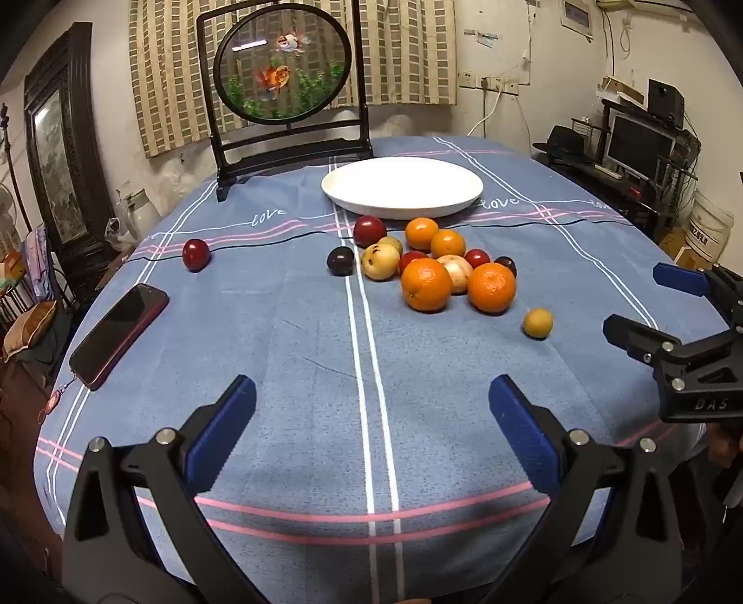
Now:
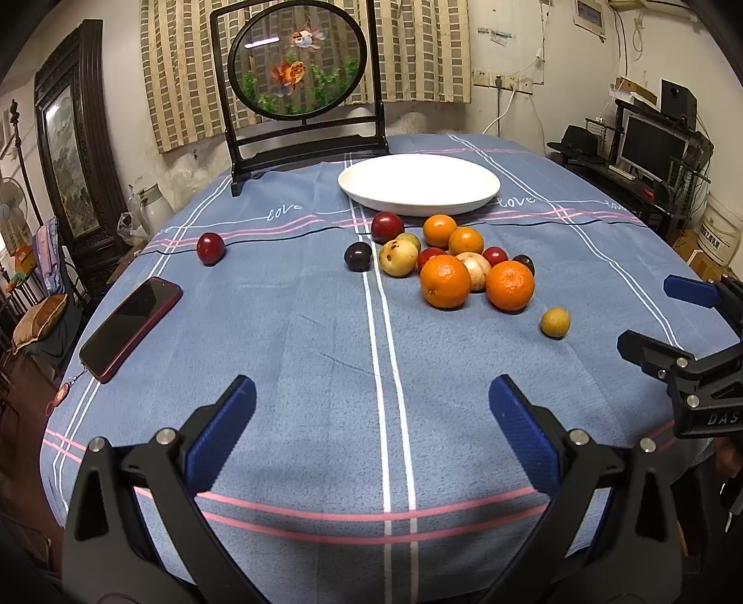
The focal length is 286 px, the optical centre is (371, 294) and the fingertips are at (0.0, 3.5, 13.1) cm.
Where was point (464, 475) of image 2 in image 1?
[446, 476]
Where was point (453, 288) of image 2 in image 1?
[434, 291]
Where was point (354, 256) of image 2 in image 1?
[336, 261]
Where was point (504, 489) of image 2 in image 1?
[487, 489]
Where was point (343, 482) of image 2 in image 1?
[327, 483]
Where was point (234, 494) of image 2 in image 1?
[221, 497]
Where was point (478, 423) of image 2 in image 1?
[460, 424]
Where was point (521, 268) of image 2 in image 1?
[502, 269]
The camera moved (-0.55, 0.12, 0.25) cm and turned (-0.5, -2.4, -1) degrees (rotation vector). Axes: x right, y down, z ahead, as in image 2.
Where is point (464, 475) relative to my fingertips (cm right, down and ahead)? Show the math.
Same point in image 1: (446, 476)
Lens distortion: too large to triangulate
Estimated depth ≈ 13.2 cm
Right of the camera ≈ 5.3 cm
Down from the camera ≈ 10.2 cm
Offset = (right, down, depth) - fingertips = (5.3, 10.2, 13.2) - (0.0, 3.5, 13.1) = (5.3, 6.7, 0.1) cm
Would the fingertips close on that exact spot? no
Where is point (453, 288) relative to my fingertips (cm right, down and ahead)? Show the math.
Same point in image 1: (434, 291)
Lens distortion: small
Corrected for the turn = (434, 291) rotated by (0.5, 2.4, 1) degrees = (447, 290)
Shift in x = 447 - 453 = -6 px, too small to triangulate
Estimated depth ≈ 22.3 cm
Right of the camera ≈ 6.6 cm
Down from the camera ≈ -0.5 cm
Offset = (right, down, depth) - fingertips = (6.6, -0.5, 22.3) - (0.0, 3.5, 13.1) = (6.6, -4.0, 9.2) cm
Would the fingertips close on that exact spot? no
